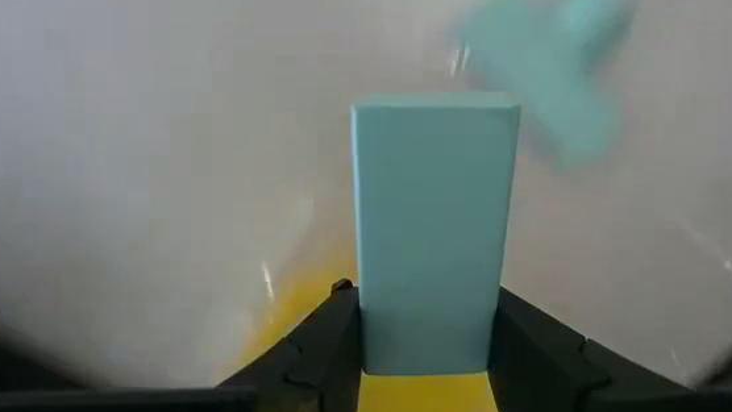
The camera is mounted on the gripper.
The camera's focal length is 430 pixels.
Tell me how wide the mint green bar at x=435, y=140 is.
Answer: About 2.8 cm
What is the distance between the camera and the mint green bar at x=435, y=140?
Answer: About 7.4 cm
